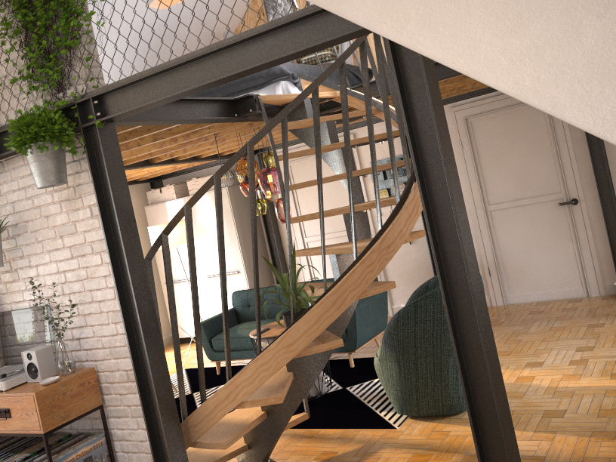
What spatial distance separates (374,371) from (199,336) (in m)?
2.63

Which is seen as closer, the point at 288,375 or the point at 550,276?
the point at 288,375

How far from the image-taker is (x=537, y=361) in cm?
545

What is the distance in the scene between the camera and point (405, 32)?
877 mm

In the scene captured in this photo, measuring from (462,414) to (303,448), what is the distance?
1.11m

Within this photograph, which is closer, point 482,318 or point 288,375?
point 482,318

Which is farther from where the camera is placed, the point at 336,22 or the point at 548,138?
the point at 548,138

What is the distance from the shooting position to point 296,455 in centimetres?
461

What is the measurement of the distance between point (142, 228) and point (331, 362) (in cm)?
409

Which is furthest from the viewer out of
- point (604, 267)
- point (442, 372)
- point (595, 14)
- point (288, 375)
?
point (604, 267)

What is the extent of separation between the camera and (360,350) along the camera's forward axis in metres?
7.00

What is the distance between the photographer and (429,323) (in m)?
4.48

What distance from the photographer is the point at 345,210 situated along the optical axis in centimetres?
442

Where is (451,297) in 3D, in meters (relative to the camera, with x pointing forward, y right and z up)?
(2.86, 0.61, -0.28)

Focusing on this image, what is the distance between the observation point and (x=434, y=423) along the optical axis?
4.64m

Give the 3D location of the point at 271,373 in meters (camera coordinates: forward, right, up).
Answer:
(3.71, -0.20, -0.78)

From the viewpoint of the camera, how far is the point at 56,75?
3.61 m

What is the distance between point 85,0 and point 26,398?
2.25 m

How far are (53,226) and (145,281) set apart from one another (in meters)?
0.79

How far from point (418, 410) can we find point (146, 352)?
2.00 m

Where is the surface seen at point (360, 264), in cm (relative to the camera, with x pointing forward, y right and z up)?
(377, 29, -19)

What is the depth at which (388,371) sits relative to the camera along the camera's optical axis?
4.76 m

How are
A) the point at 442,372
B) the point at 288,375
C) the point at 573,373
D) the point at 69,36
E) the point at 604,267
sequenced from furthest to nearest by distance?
the point at 604,267
the point at 573,373
the point at 442,372
the point at 288,375
the point at 69,36
